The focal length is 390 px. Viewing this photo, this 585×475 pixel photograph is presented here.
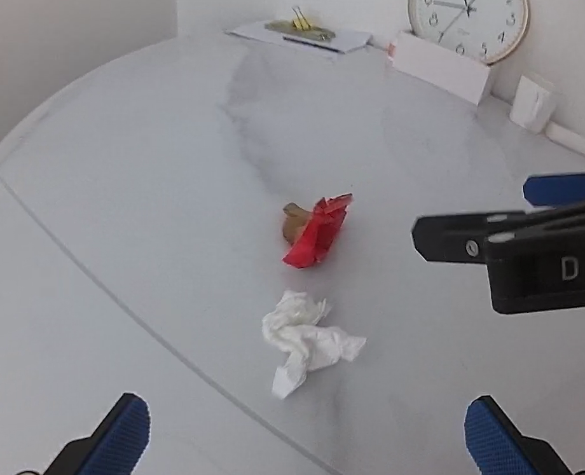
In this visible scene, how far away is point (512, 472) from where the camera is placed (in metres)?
0.070

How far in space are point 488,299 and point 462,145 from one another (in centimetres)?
28.8

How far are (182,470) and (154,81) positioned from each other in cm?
61.8

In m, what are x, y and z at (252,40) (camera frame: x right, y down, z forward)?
(-0.091, -0.447, 0.801)

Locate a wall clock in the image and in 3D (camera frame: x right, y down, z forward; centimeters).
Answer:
(468, 6), at (33.4, -47.1, 62.1)

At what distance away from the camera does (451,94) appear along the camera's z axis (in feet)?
2.238

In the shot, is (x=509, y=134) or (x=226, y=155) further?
(x=509, y=134)

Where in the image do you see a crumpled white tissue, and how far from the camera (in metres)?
(306, 342), 0.279 metres

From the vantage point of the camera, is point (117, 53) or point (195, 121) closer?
point (195, 121)

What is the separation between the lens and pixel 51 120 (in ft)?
1.770

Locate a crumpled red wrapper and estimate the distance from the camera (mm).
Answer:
(316,237), 328 mm

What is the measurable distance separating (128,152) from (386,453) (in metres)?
0.448

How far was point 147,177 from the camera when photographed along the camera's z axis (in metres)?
0.433

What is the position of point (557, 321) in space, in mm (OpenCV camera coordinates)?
(271, 77, 328)

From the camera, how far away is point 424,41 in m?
0.653

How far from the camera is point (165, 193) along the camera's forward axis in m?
0.414

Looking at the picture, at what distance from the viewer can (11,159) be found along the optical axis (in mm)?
465

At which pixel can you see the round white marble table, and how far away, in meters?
(122, 232), 0.371 meters

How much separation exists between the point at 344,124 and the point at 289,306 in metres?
0.336

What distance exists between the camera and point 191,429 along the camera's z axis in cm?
24.4

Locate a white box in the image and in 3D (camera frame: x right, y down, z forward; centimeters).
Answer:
(440, 63), at (27.5, -34.1, 65.9)

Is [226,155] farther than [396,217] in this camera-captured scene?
Yes

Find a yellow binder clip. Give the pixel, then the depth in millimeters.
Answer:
(301, 34), 825 millimeters
